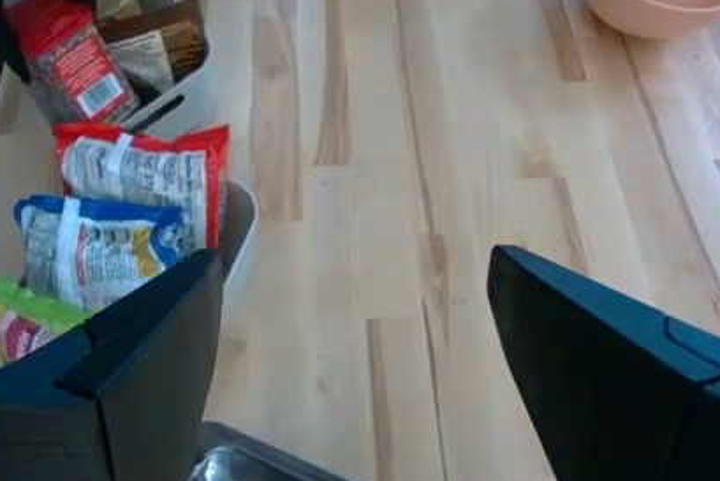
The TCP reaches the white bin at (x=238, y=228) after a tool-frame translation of 0.064 m left, 0.116 m down and 0.267 m forward.
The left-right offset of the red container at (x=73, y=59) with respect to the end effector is 0.164 m left.
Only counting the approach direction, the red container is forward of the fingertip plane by 0.271 m.
